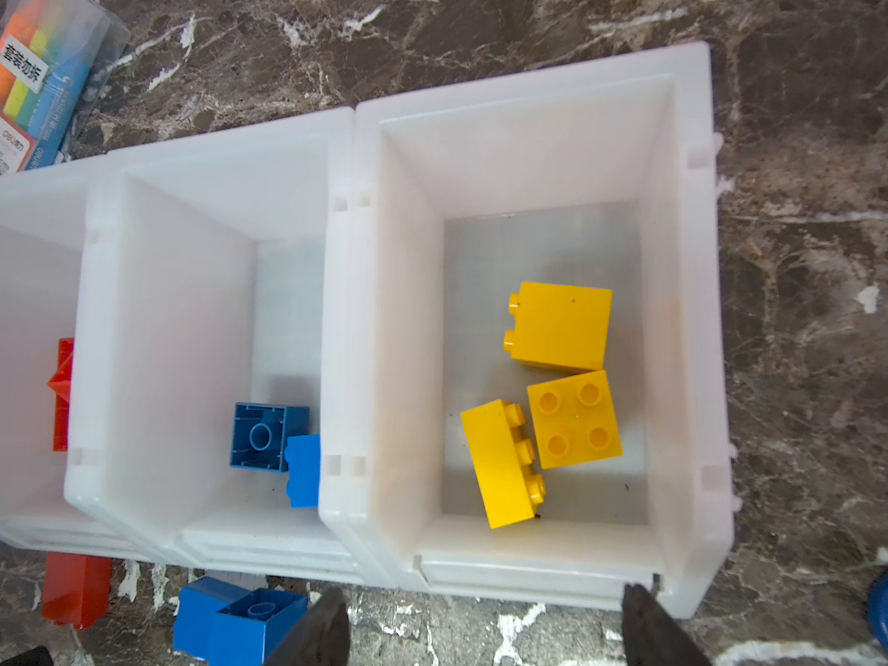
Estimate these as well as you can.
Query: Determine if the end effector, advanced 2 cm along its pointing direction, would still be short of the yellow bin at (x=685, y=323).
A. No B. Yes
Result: B
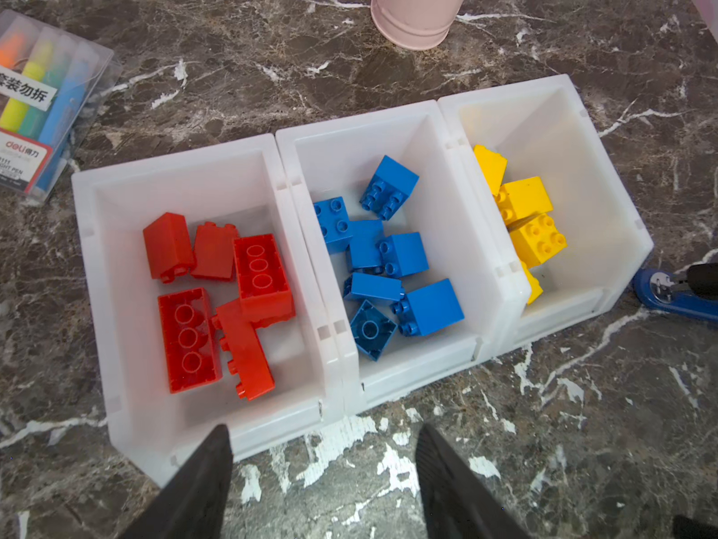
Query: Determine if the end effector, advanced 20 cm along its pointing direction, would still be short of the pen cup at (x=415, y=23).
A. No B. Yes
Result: B
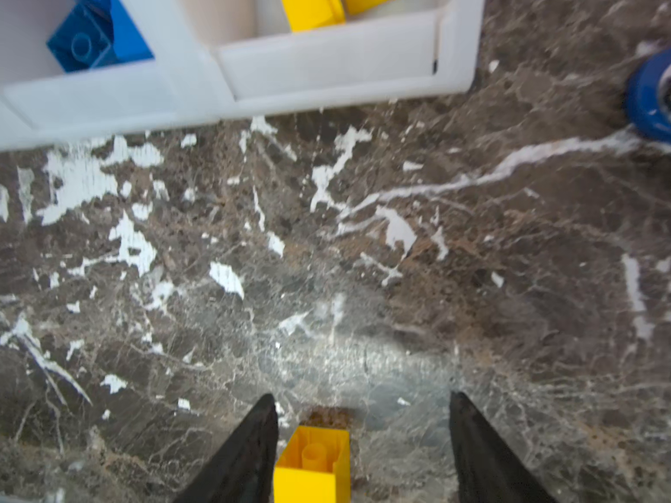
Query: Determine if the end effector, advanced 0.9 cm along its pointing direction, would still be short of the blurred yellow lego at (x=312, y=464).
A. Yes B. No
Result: A
